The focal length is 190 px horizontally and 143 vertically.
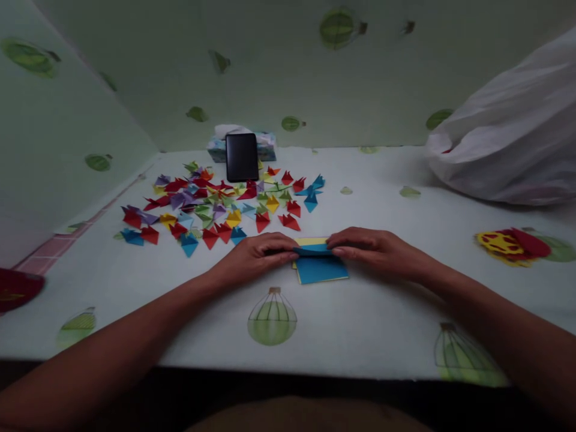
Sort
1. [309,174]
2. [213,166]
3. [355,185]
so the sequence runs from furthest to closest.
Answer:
[213,166]
[309,174]
[355,185]

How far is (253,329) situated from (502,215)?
0.494 m

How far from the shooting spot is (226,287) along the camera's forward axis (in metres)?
0.235

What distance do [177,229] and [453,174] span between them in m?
0.570

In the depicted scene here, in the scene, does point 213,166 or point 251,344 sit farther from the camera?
point 213,166

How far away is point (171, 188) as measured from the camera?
44.9 centimetres

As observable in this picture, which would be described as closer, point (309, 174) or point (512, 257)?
point (512, 257)

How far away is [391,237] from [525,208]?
0.352 m

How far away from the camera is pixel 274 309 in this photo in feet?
0.807

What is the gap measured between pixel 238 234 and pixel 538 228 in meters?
0.529

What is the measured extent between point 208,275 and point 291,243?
121 millimetres

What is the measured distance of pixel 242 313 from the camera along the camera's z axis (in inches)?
9.66

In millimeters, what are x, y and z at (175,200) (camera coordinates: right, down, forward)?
(-242, -43, 412)

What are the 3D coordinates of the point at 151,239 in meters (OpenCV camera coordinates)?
(-0.252, 0.058, 0.352)

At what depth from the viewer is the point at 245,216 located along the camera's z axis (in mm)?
378

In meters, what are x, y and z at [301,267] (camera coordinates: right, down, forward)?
(0.021, 0.105, 0.280)

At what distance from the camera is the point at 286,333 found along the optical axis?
0.737 feet

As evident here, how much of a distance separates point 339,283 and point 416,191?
1.046 feet

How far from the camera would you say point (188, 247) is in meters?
0.332

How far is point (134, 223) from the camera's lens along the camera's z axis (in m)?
0.374

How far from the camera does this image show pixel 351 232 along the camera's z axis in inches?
10.48

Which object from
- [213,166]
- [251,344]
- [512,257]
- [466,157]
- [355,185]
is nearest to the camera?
[251,344]

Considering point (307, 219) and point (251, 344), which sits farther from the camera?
point (307, 219)
